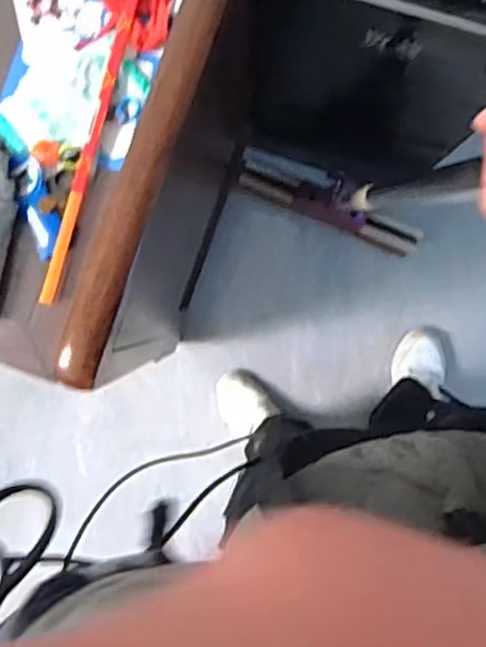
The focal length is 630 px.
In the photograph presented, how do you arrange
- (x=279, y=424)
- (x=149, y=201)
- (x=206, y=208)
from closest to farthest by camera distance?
(x=149, y=201) → (x=206, y=208) → (x=279, y=424)

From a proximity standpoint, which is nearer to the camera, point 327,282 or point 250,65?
point 250,65

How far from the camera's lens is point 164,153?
546 mm

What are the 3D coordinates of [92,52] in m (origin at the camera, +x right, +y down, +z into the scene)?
(-0.149, -0.267, 0.590)

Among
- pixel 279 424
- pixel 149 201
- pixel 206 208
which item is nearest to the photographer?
pixel 149 201

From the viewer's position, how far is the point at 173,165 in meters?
0.975

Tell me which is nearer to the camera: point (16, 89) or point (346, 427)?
point (16, 89)

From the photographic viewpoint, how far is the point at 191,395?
1304mm

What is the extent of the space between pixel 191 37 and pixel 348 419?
0.930m

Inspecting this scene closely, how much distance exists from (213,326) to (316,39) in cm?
58.0

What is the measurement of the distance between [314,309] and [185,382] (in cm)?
30.1

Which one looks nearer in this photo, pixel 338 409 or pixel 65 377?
pixel 65 377

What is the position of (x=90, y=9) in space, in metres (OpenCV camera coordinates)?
(-0.153, -0.315, 0.594)

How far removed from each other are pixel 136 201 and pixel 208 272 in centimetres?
71.9

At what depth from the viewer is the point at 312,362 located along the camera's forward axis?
1.307 meters

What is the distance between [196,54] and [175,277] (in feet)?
1.711

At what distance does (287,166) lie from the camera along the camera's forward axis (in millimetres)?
1192

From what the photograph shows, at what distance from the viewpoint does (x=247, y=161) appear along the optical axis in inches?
46.87

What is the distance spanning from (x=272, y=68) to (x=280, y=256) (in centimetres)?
36.5

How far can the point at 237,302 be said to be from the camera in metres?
1.279

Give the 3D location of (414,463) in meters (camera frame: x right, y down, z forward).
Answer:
(0.108, 0.087, 0.419)

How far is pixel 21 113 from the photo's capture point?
586 mm

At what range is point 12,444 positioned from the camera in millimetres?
1323
